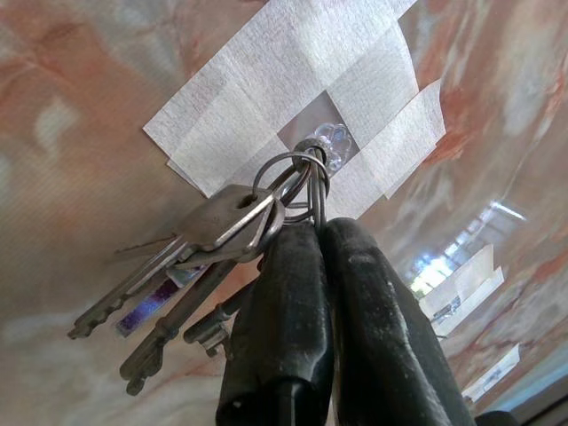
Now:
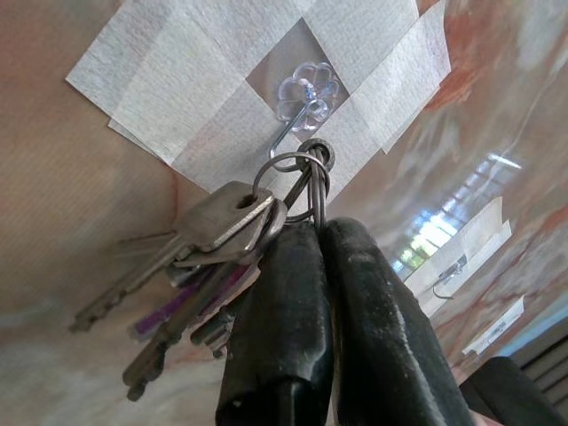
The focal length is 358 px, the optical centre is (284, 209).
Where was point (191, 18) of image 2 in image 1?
[240, 87]
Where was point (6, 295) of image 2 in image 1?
[63, 297]
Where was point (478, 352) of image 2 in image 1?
[474, 400]
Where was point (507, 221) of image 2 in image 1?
[499, 267]
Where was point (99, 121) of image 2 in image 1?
[161, 160]
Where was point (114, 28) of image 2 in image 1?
[183, 93]
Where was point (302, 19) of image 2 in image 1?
[325, 91]
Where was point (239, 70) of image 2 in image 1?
[272, 127]
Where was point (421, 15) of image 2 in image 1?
[420, 90]
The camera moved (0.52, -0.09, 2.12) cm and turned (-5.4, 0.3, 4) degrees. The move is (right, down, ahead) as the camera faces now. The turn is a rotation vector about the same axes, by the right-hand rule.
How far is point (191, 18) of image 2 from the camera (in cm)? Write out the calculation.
Same point in image 1: (240, 87)
Lens distortion: small
With the camera's turn undone = (240, 87) rotated by (5.4, -0.3, -4) degrees = (226, 52)
Disparity in x = 226 - 191 = 35 px
Pixels from centre = 226 - 284 = -58 px
Depth = (focal length · move right - pixels from centre · move ahead) / disparity = (358 · 0.52 - (-58) · 2.12) / 35 = (186.16 - (-122.96)) / 35 = 309.12 / 35 = 8.8 cm
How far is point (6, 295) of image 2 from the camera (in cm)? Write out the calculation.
Same point in image 1: (63, 297)
Lens distortion: small
With the camera's turn undone = (63, 297) rotated by (5.4, -0.3, -4) degrees = (70, 277)
Disparity in x = 70 - 6 = 64 px
Pixels from centre = 70 - 284 = -214 px
Depth = (focal length · move right - pixels from centre · move ahead) / disparity = (358 · 0.52 - (-214) · 2.12) / 64 = (186.16 - (-453.68)) / 64 = 639.84 / 64 = 10.0 cm
